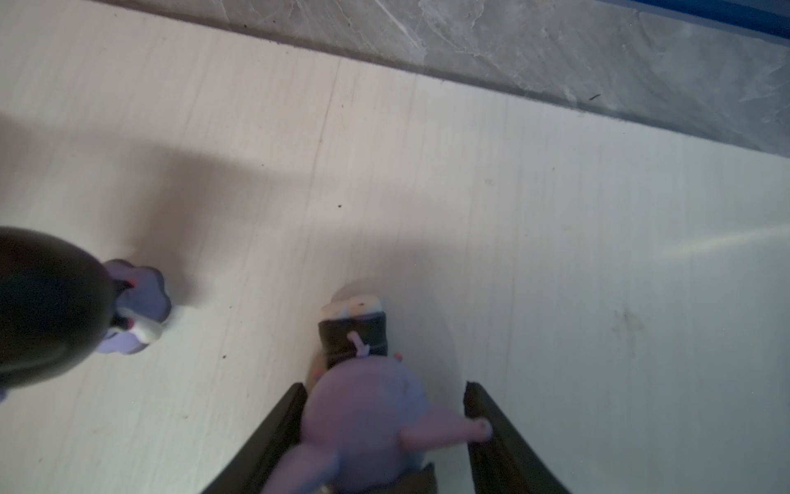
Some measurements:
<question>Which lateral side of the fingertips, as seen in the photo, is the lilac figurine seen at (x=144, y=306) on?
A. right
B. left</question>
<answer>B</answer>
<question>In the photo, compared with the lilac figurine seen at (x=144, y=306), is the purple horned figurine seen at (x=371, y=422) down or up?
A. down
B. up</question>
<answer>A</answer>
<question>The lilac figurine seen at (x=144, y=306) stays where it is. Does the purple horned figurine seen at (x=371, y=422) need to be moved left or right to reach it?
A. right
B. left</question>
<answer>B</answer>
